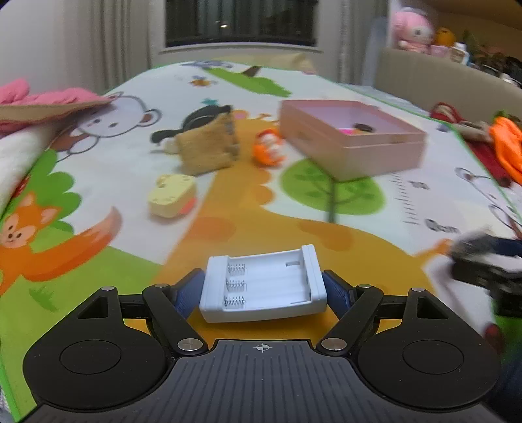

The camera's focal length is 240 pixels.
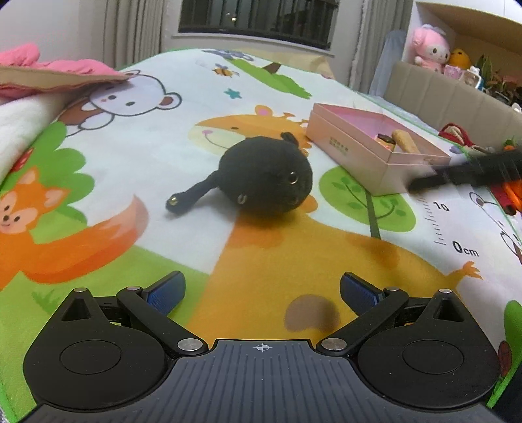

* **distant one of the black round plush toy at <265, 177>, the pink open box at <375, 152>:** the pink open box
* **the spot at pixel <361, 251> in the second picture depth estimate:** 20.9 cm
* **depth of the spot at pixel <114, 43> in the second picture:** 132.3 cm
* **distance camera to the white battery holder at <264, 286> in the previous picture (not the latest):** 13.8 cm
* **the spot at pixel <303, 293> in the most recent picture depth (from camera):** 16.6 cm
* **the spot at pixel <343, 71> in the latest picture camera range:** 203.7 cm
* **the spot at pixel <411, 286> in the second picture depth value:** 17.8 cm
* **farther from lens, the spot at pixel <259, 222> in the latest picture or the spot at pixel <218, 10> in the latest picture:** the spot at pixel <218, 10> in the latest picture
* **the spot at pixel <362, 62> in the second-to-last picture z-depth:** 188.1 cm
